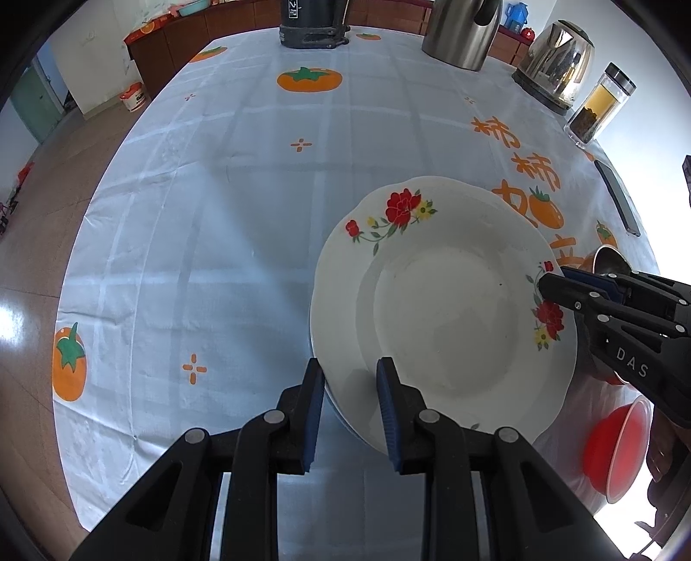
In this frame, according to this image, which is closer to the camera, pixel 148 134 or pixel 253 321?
pixel 253 321

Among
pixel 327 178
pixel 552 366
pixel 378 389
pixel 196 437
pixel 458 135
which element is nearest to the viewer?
pixel 196 437

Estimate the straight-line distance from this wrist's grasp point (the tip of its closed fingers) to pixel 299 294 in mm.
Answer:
71

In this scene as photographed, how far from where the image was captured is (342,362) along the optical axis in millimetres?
121

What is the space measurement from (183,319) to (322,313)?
120 millimetres

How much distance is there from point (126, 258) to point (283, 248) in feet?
0.52

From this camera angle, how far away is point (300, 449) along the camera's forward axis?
0.07 m

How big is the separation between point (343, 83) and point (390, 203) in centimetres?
25.7

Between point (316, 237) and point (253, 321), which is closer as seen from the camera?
point (253, 321)

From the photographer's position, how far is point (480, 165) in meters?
0.24

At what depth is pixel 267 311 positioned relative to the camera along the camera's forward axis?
0.18 meters

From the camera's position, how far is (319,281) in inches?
5.07

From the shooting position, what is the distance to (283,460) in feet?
0.21

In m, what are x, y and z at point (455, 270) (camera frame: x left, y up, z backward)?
(-0.071, 0.018, -0.166)

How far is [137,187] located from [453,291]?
32.5cm

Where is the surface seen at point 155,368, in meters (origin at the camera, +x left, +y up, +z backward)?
(0.147, -0.054, -0.158)

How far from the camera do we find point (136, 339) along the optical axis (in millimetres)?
162

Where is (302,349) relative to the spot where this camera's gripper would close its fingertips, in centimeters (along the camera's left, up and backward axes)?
(3.0, 0.0, -4.1)

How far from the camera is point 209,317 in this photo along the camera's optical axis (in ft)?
0.57

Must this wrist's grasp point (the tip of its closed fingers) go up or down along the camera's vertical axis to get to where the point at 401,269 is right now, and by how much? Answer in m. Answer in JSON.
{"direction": "up", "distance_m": 0.052}

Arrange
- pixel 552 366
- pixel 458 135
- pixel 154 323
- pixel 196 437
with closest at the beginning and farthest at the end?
1. pixel 196 437
2. pixel 552 366
3. pixel 154 323
4. pixel 458 135

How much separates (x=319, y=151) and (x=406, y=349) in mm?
193

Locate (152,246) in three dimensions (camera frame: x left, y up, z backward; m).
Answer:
(0.174, 0.045, -0.186)

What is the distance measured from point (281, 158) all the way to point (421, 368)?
8.41 inches

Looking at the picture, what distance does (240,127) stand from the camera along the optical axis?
0.23m

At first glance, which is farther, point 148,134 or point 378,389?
point 148,134

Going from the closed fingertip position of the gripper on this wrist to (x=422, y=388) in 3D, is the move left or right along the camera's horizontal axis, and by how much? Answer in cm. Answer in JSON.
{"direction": "right", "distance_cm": 4.2}
